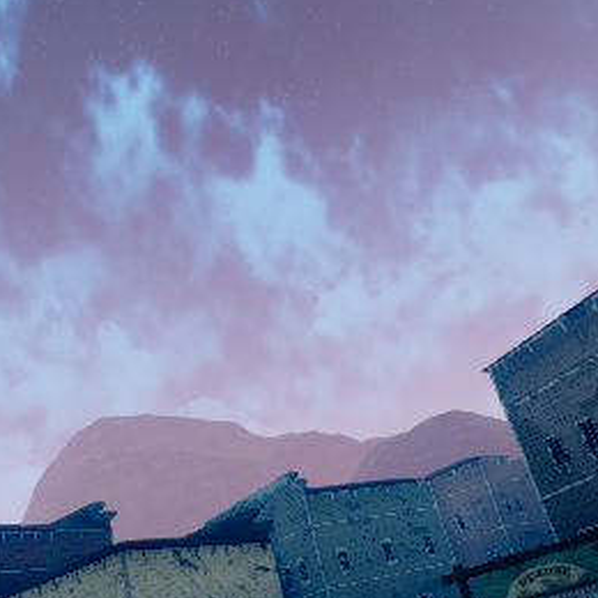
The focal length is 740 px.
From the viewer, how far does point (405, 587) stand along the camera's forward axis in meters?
51.7

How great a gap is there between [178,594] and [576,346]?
64.7ft

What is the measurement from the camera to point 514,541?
66.1 metres

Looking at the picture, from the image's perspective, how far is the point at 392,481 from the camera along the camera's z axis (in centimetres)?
5615

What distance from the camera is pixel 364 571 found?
5044 cm

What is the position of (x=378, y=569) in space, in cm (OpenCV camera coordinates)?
(528, 1859, 5115)

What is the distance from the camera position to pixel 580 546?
12129mm

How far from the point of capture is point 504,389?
3407cm

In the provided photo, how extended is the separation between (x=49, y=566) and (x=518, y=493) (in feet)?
150

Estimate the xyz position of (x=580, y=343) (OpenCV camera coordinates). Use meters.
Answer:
(11.22, 1.85, 30.17)

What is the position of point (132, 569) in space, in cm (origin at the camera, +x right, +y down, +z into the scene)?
(-698, 1123, 3041)

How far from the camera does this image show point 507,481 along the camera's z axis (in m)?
70.2

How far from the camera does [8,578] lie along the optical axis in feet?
125

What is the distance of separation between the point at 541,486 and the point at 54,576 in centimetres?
2157

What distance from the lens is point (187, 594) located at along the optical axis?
3221 cm

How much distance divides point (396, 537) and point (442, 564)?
4.26m
